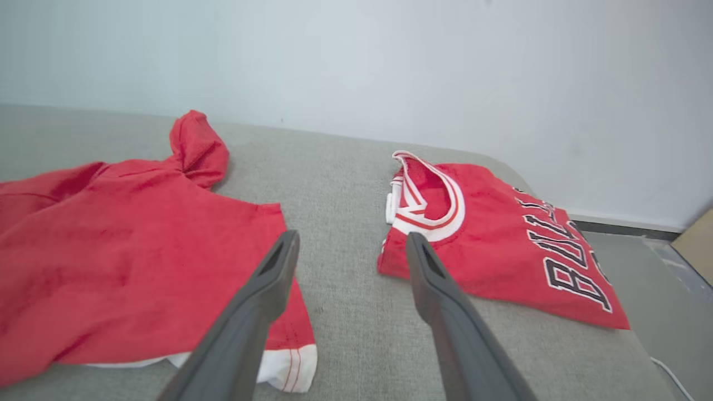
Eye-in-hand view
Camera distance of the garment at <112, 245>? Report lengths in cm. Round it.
19 centimeters.
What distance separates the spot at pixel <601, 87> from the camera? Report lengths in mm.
591 millimeters.
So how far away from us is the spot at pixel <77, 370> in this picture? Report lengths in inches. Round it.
6 inches.
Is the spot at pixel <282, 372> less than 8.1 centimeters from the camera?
No.
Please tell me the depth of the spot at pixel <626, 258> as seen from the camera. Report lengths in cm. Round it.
83 centimeters.
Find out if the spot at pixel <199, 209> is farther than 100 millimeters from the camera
Yes.
